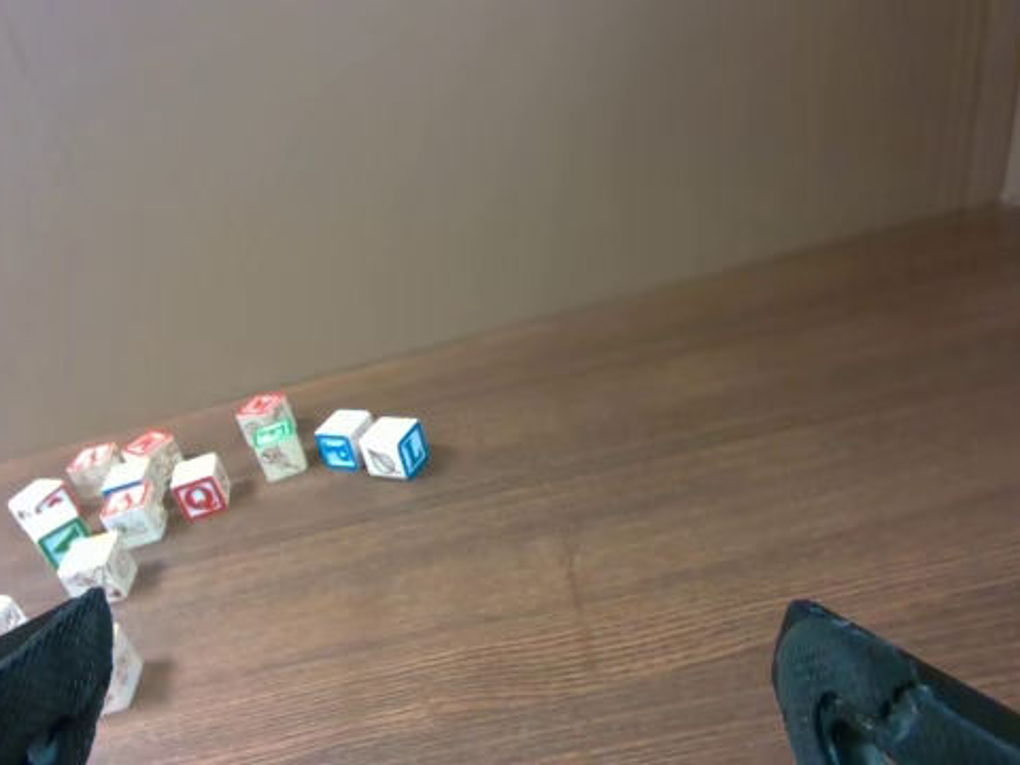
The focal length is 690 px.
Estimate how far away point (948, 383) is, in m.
0.405
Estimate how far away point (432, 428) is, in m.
0.505
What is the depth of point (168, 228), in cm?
56.7
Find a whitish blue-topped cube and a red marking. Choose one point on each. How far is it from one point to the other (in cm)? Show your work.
Whitish blue-topped cube: pixel (338, 434), depth ≈ 47.3 cm
Red marking: pixel (145, 445), depth ≈ 52.7 cm
Difference in the image plane ≈ 15.7 cm
Depth difference = 52.7 - 47.3 = 5.4 cm
Straight-line distance = √(difference in the image plane² + depth difference²) = √(15.7² + 5.4²) = 16.6 cm
